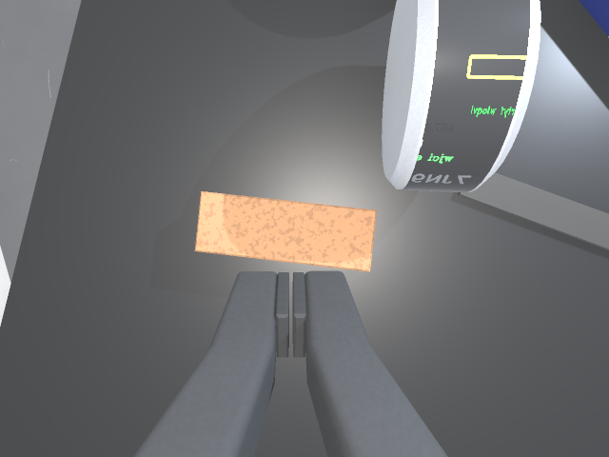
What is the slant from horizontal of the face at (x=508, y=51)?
7 deg
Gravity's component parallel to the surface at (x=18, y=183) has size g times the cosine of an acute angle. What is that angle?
90 deg
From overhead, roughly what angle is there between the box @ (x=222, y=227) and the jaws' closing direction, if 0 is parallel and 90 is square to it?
6 deg
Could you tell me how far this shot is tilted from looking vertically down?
4 deg
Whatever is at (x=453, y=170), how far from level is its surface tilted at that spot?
63 deg
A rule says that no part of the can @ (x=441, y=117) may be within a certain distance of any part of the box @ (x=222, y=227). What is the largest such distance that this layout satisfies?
1.3 cm
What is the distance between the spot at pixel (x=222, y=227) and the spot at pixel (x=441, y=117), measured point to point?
10.4 cm
